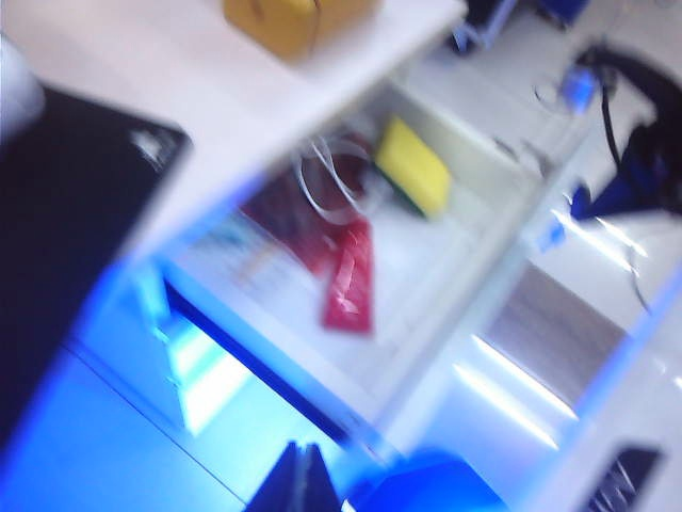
Operator: Camera distance of the sponge at x=413, y=165? Measure in cm.
Robot: 53.8
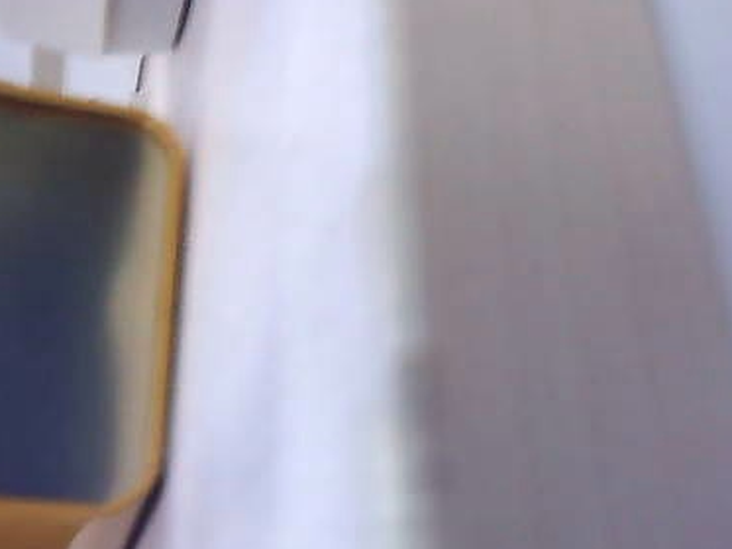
Operator: Camera distance of the surface at x=715, y=142? Measure in cm.
Robot: 6.8
